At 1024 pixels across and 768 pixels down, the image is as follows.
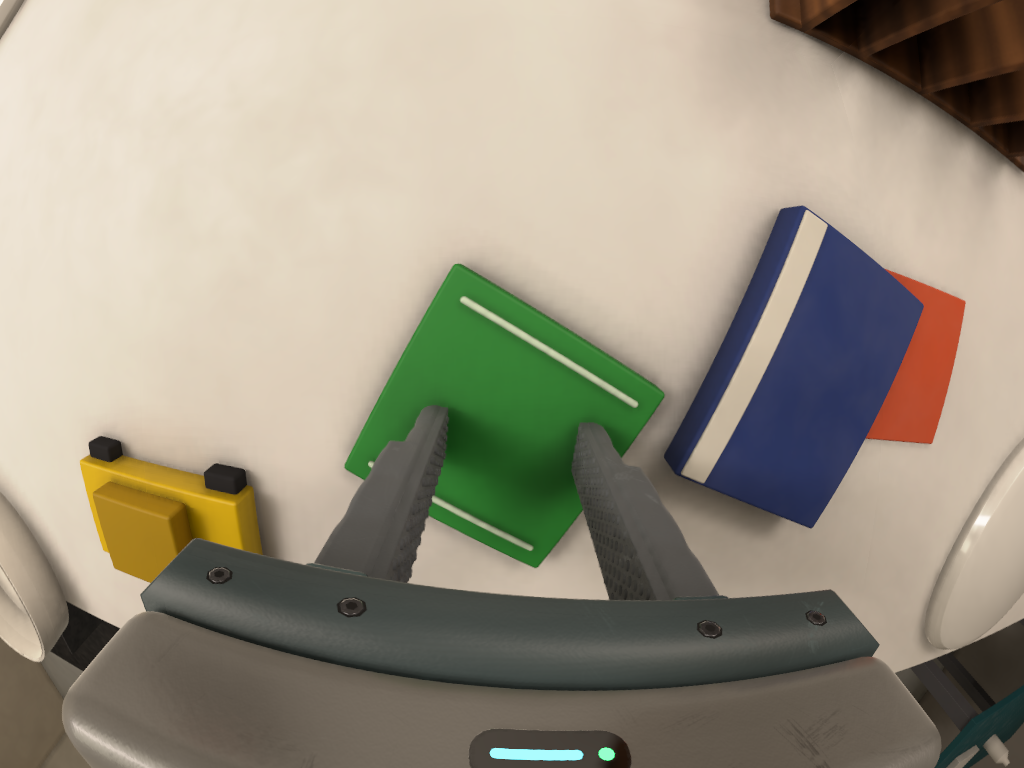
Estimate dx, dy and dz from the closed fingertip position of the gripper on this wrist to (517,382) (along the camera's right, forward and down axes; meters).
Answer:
(0.003, -0.004, -0.025)

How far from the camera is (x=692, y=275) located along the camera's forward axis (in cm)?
20.6

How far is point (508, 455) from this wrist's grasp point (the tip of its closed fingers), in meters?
0.009

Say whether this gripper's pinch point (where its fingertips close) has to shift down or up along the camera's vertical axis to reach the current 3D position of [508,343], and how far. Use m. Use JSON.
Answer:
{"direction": "up", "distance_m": 0.042}

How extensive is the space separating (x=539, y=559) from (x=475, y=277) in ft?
0.46

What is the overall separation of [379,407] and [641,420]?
118 mm

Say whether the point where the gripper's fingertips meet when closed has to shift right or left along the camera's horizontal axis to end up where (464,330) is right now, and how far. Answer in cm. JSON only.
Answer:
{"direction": "left", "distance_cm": 2.0}

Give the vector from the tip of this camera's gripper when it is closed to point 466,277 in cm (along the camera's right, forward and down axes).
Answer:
(-1.8, -1.6, -6.9)

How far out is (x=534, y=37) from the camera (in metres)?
0.18

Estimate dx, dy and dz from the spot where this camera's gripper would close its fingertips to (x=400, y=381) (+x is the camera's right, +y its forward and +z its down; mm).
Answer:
(-48, -5, -26)

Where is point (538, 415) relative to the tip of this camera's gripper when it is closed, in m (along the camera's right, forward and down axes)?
(0.012, 0.000, -0.011)

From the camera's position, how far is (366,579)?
72mm

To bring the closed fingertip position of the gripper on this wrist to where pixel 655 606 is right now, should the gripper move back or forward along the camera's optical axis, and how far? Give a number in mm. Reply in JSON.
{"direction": "back", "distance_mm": 133}

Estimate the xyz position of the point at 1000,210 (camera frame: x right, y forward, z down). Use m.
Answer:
(0.348, 0.189, -0.124)

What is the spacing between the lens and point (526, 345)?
19.9 cm

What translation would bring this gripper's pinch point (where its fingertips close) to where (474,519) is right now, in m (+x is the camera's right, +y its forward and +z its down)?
(-0.018, 0.011, 0.040)

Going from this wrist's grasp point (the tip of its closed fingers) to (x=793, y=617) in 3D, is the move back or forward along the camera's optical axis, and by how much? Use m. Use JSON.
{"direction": "back", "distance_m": 0.138}

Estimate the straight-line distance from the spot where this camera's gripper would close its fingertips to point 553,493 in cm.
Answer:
3.5

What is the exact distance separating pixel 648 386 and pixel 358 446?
0.14m

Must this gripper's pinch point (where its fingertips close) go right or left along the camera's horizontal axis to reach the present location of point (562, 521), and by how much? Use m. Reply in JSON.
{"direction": "right", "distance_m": 0.025}
